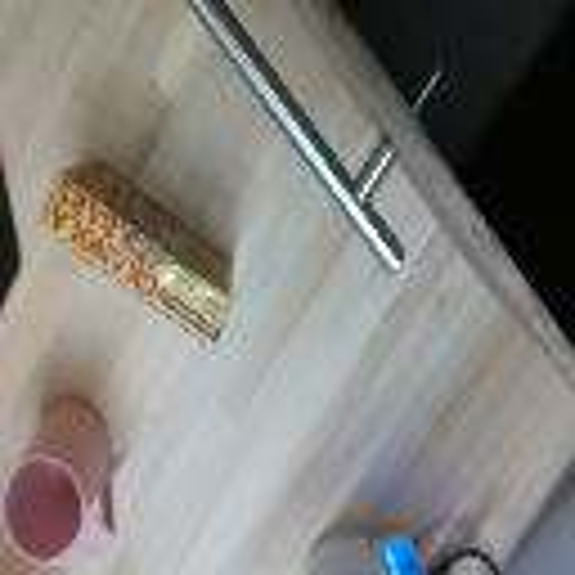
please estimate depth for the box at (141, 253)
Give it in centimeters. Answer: I'd estimate 47.6 cm.
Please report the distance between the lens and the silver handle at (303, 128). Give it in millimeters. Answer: I'd say 257 mm.
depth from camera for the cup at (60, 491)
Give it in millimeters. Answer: About 580 mm.
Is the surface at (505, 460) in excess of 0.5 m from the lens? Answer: Yes
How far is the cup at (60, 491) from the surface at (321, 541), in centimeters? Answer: 28.9 cm or so.
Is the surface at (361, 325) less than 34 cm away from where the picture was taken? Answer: No
